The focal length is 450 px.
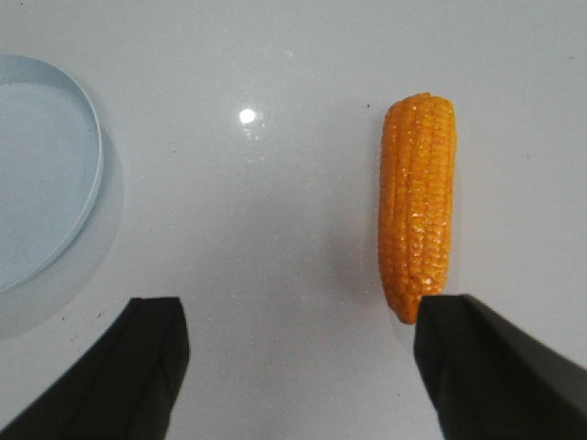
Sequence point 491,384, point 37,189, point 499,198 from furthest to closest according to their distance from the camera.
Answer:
point 37,189 → point 499,198 → point 491,384

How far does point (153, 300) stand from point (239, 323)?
180mm

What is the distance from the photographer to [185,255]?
29.4 cm

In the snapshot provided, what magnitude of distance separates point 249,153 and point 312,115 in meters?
0.052

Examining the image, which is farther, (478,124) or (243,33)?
(243,33)

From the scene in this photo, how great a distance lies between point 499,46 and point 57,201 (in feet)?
1.080

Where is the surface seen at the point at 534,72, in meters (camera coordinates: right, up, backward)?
(0.169, 0.095, -0.317)

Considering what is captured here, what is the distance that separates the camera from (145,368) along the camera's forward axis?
8.4cm

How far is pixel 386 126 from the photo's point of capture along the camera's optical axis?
0.279m

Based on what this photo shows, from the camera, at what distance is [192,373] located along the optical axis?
10.61 inches

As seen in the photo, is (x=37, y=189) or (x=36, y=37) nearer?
(x=37, y=189)

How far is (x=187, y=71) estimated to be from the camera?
0.341m

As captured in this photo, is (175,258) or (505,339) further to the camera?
(175,258)

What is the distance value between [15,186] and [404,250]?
26.7 cm

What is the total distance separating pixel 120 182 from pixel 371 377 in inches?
8.17

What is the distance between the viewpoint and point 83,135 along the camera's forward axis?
0.329 m

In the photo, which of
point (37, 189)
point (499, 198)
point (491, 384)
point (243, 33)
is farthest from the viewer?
point (243, 33)

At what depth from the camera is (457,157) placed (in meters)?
0.301

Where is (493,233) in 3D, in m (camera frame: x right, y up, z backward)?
(0.126, -0.015, -0.282)

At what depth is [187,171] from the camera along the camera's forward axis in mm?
314

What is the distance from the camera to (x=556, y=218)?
0.282 meters

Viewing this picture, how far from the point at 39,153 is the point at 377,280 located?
0.252 metres

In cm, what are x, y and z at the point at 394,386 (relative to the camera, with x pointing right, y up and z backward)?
(5.9, -10.1, -25.9)
